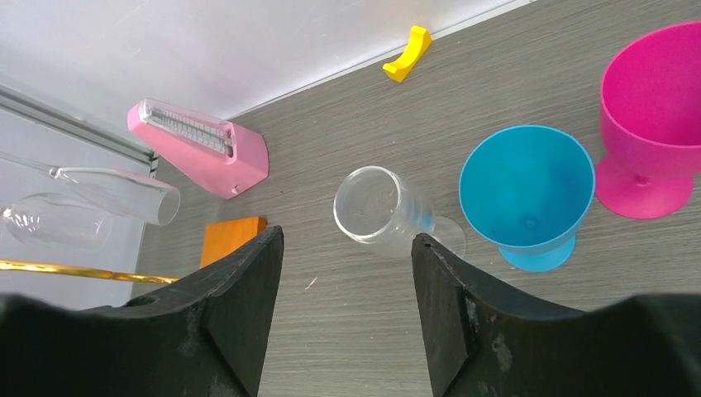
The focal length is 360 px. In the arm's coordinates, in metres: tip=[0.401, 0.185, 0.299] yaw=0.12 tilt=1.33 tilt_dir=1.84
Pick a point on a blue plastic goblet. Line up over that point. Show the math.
Blue plastic goblet: pixel (529, 186)
Going straight down, the gripper lands at: (487, 307)
Error right in the image ≈ 0.066 m
Error up in the image ≈ 0.087 m
Image right, in the arm's axes = (cos(yaw), sin(yaw)) = (cos(0.12), sin(0.12)) = (0.993, 0.120)
Image up, in the arm's axes = (-sin(yaw), cos(yaw)) = (-0.120, 0.993)
Move = error right × image right + error up × image up = 0.066 × (0.993, 0.120) + 0.087 × (-0.120, 0.993) = (0.055, 0.094) m
Goal = tip + move = (0.401, 0.185) + (0.055, 0.094) = (0.456, 0.279) m
Length of the move = √(0.055² + 0.094²) = 0.109 m
Lined up already (within 0.02 m)? 0.109 ≥ 0.02, so no
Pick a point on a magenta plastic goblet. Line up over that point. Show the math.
Magenta plastic goblet: pixel (653, 108)
Going straight down, the gripper lands at: (487, 307)
Error right in the image ≈ 0.160 m
Error up in the image ≈ 0.127 m
Image right, in the arm's axes = (cos(yaw), sin(yaw)) = (cos(0.12), sin(0.12)) = (0.993, 0.120)
Image up, in the arm's axes = (-sin(yaw), cos(yaw)) = (-0.120, 0.993)
Move = error right × image right + error up × image up = 0.160 × (0.993, 0.120) + 0.127 × (-0.120, 0.993) = (0.144, 0.145) m
Goal = tip + move = (0.401, 0.185) + (0.144, 0.145) = (0.545, 0.330) m
Length of the move = √(0.144² + 0.145²) = 0.204 m
Lined up already (within 0.02 m)? 0.204 ≥ 0.02, so no
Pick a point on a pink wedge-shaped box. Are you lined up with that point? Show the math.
Pink wedge-shaped box: pixel (207, 149)
Going straight down, the gripper lands at: (487, 307)
Error right in the image ≈ -0.342 m
Error up in the image ≈ 0.233 m
Image right, in the arm's axes = (cos(yaw), sin(yaw)) = (cos(0.12), sin(0.12)) = (0.993, 0.120)
Image up, in the arm's axes = (-sin(yaw), cos(yaw)) = (-0.120, 0.993)
Move = error right × image right + error up × image up = -0.342 × (0.993, 0.120) + 0.233 × (-0.120, 0.993) = (-0.368, 0.190) m
Goal = tip + move = (0.401, 0.185) + (-0.368, 0.190) = (0.033, 0.375) m
Length of the move = √((-0.368)² + 0.190²) = 0.414 m
Lined up (within 0.02 m)? 0.414 ≥ 0.02, so no
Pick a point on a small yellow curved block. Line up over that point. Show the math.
Small yellow curved block: pixel (407, 55)
Going straight down, the gripper lands at: (487, 307)
Error right in the image ≈ -0.055 m
Error up in the image ≈ 0.346 m
Image right, in the arm's axes = (cos(yaw), sin(yaw)) = (cos(0.12), sin(0.12)) = (0.993, 0.120)
Image up, in the arm's axes = (-sin(yaw), cos(yaw)) = (-0.120, 0.993)
Move = error right × image right + error up × image up = -0.055 × (0.993, 0.120) + 0.346 × (-0.120, 0.993) = (-0.096, 0.337) m
Goal = tip + move = (0.401, 0.185) + (-0.096, 0.337) = (0.305, 0.522) m
Length of the move = √((-0.096)² + 0.337²) = 0.350 m
Lined up already (within 0.02 m)? 0.350 ≥ 0.02, so no
